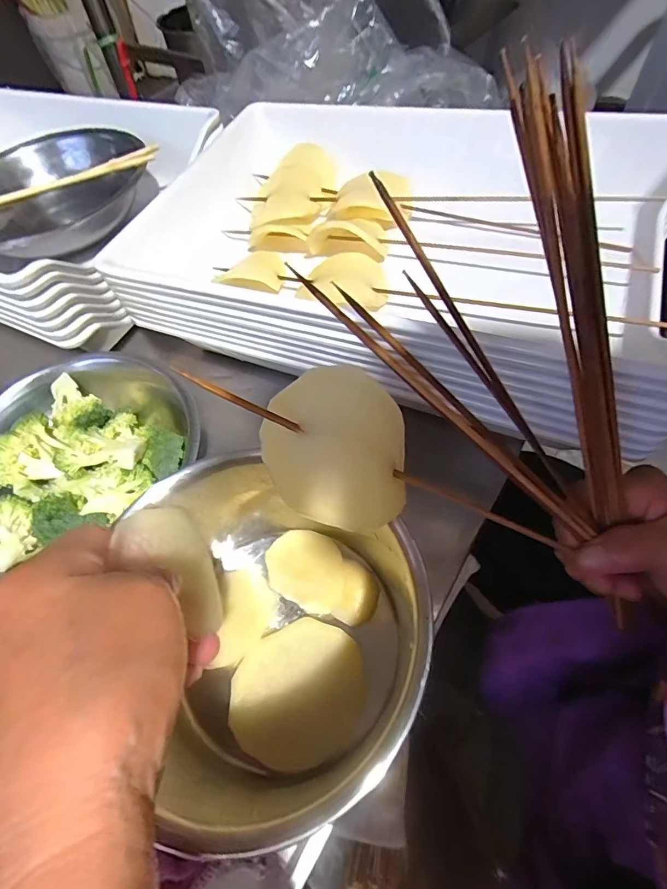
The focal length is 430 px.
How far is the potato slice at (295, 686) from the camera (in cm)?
25.5
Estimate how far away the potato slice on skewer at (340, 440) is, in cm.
19.7
